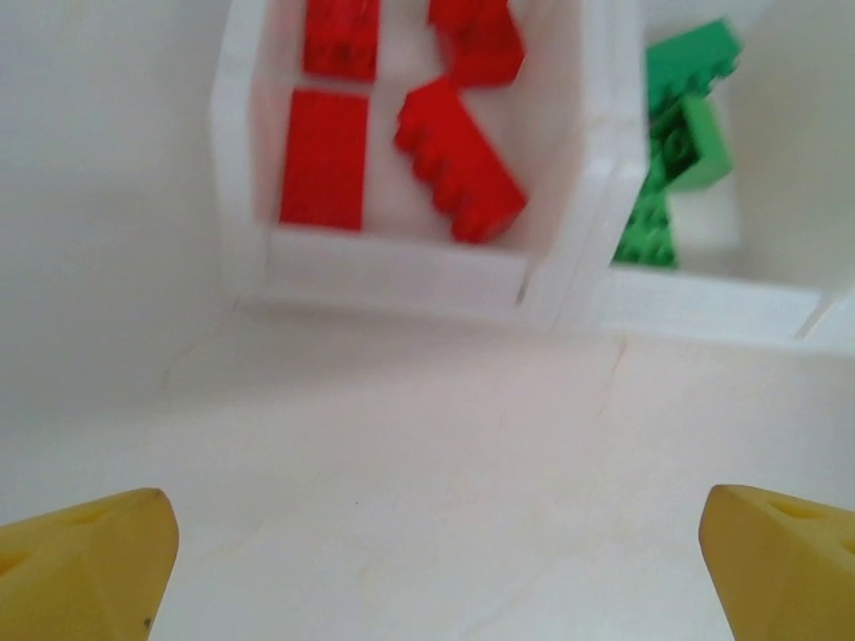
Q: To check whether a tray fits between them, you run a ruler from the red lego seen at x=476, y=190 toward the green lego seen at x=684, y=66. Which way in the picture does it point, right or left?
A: Right
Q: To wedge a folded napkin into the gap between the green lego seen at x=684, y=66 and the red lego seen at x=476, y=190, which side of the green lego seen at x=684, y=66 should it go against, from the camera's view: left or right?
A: Left
